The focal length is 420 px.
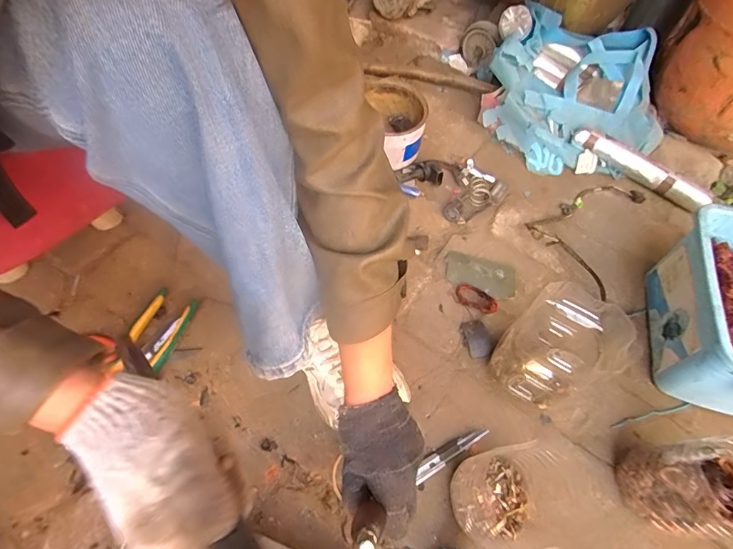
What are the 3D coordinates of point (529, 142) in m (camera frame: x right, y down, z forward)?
(0.313, -0.254, 0.797)

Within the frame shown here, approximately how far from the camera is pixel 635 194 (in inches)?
31.13

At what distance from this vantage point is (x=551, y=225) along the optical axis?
2.513 feet

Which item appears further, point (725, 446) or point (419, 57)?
point (419, 57)

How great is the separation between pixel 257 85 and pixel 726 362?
57.2cm

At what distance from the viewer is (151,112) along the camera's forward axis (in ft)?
0.79

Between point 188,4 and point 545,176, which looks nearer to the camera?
point 188,4

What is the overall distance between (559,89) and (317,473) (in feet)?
2.69

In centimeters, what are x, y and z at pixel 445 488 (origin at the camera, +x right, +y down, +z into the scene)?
(10.0, 26.9, 53.4)

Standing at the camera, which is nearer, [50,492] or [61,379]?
[61,379]

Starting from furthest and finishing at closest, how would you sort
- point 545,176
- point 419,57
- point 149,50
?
point 419,57
point 545,176
point 149,50

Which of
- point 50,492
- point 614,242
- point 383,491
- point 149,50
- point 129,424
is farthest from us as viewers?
point 614,242

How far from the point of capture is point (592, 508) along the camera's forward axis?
1.745ft

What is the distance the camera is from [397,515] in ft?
1.21

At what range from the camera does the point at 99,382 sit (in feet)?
0.84

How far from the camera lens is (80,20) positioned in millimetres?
200

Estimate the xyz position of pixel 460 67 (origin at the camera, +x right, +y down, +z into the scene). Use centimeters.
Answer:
(22.6, -50.0, 99.9)

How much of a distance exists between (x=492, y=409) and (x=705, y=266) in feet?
1.09

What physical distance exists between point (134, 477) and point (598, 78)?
0.98m

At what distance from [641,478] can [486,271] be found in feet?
1.11

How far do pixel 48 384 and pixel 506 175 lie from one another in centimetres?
78.0

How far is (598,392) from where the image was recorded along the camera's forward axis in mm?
595

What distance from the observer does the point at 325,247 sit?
1.192ft
